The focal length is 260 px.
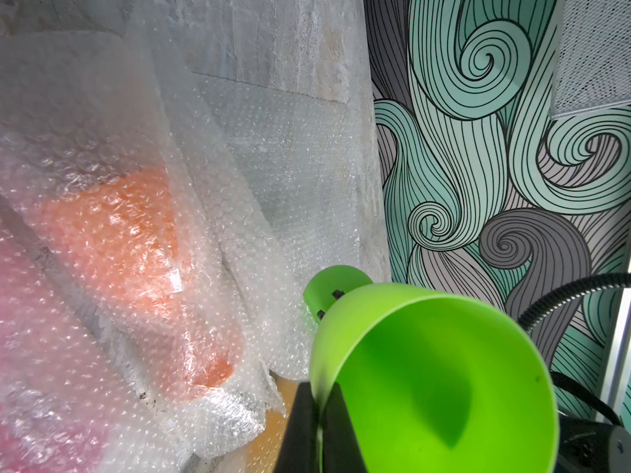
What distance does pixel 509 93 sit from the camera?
465mm

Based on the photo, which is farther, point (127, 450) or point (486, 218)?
point (486, 218)

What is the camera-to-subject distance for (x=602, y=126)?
0.41 metres

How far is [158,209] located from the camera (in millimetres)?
177

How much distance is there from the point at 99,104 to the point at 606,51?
1.772 ft

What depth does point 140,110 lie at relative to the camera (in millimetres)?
164

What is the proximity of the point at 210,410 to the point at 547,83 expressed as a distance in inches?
25.03

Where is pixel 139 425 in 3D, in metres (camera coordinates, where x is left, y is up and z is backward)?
(0.132, -0.132, -0.197)

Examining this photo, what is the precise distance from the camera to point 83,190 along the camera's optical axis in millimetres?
154

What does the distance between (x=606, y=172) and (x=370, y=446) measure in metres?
0.57

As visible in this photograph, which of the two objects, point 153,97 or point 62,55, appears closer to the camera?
point 62,55

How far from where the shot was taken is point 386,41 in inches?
21.67

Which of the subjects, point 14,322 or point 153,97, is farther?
point 153,97

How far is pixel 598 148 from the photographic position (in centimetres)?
42.5

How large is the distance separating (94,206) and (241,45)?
9.74 inches

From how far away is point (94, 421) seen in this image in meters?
0.17

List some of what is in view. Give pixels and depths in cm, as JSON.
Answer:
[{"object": "flat bubble wrap sheet", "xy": [290, 164], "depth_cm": 36.6}]

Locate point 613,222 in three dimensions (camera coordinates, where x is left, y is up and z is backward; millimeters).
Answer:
(-500, 22, -443)
